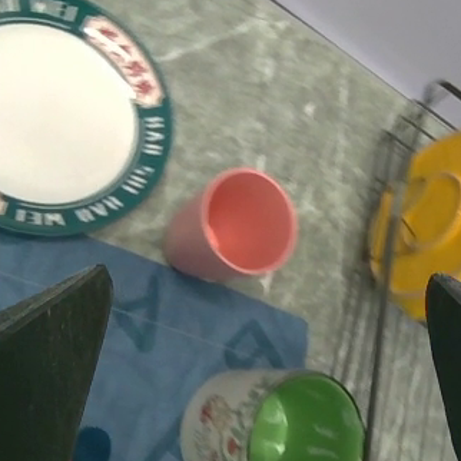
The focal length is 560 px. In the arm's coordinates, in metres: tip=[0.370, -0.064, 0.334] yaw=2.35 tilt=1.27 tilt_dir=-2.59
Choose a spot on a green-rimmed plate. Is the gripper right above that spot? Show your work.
Green-rimmed plate: at (35, 113)
Spot straight below the gripper: (18, 350)
Gap right in the picture: about -0.017 m, after correcting for the viewing angle (in raw pixels, the point is right of the landing spot)
Gap up in the picture: about 0.178 m
Picture right, in the arm's axes = (cos(yaw), sin(yaw)) = (cos(2.35), sin(2.35)) = (-0.703, 0.711)
Picture up, in the arm's axes = (-sin(yaw), cos(yaw)) = (-0.711, -0.703)
Move = gap right * picture right + gap up * picture up = -0.017 * (-0.703, 0.711) + 0.178 * (-0.711, -0.703) = (-0.115, -0.137) m
New position = tip + move = (0.370, -0.064) + (-0.115, -0.137) = (0.255, -0.201) m
Length of the move = sqrt((-0.115)^2 + (-0.137)^2) = 0.179 m
Lined up (within 0.02 m)? 0.179 >= 0.02, so no
